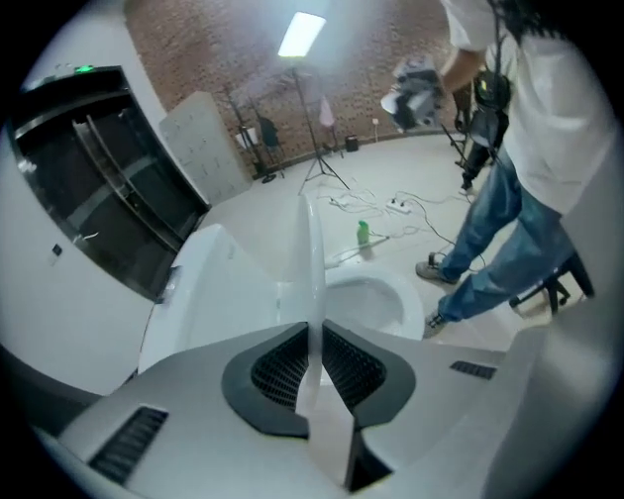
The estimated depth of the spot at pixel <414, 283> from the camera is 74 cm.
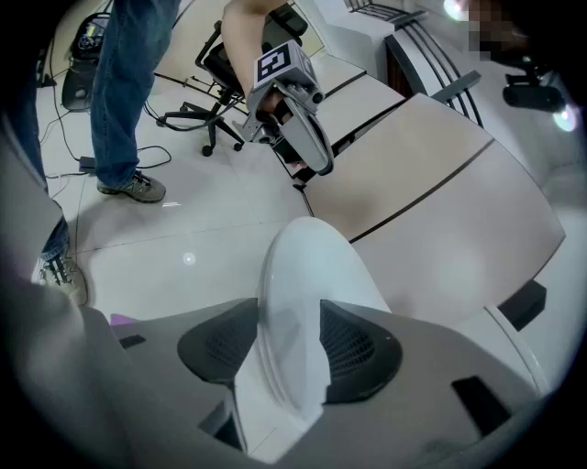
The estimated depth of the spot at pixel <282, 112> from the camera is 16 cm.
